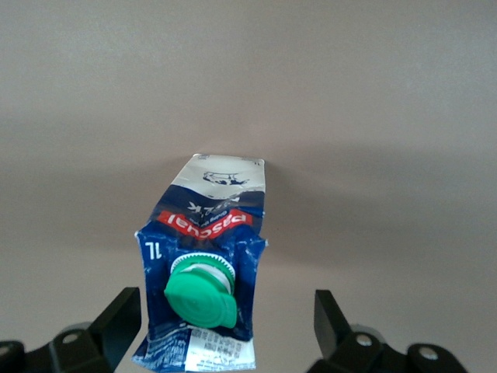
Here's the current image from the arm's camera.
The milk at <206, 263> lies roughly 3 cm from the fingertips.
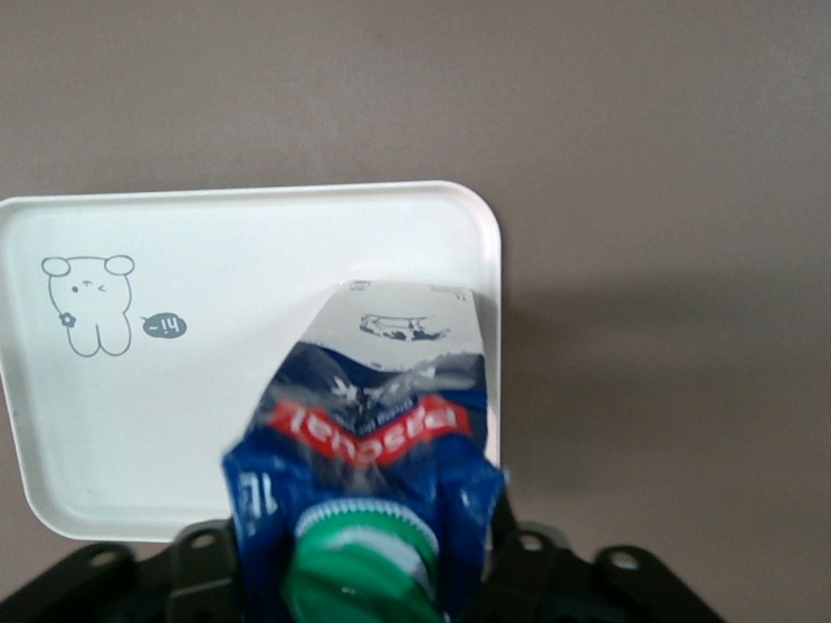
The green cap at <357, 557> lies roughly 7 cm from the fingertips.
